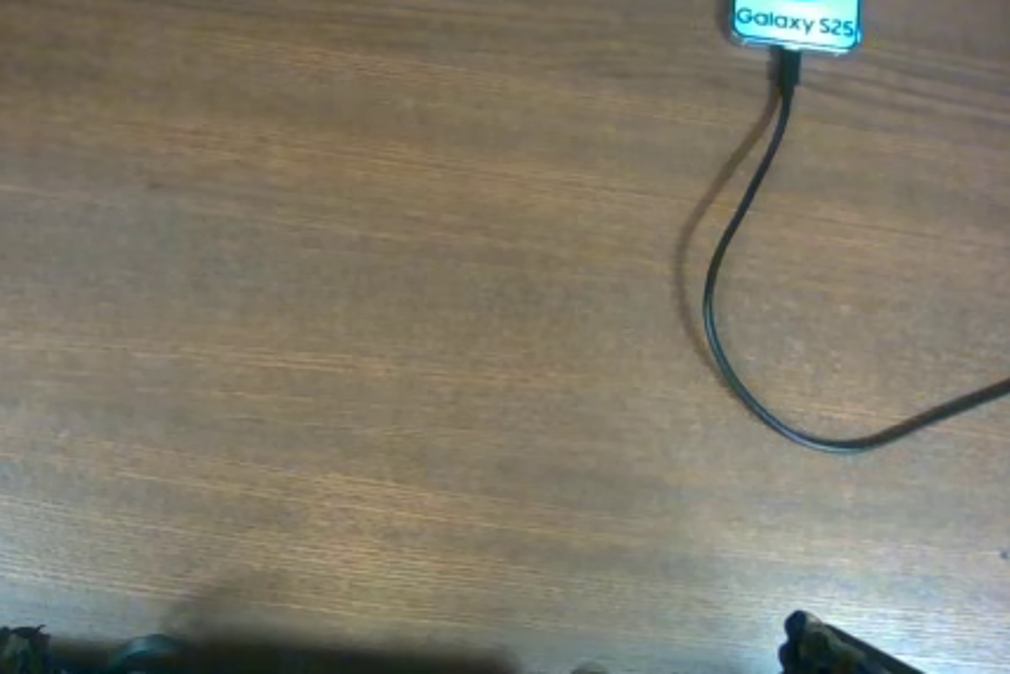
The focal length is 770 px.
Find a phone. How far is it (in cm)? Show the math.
Position in the image: (795, 10)
Edges: (734, 14), (860, 14)
Span in the image = 860 - 734 = 126 px
Actual span ~ 6.9 cm
Depth = focal length * actual span / span in the image = 770 * 6.9 / 126 = 42.2 cm
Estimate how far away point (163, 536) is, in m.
0.360
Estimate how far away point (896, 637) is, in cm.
38.3
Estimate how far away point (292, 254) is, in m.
0.377
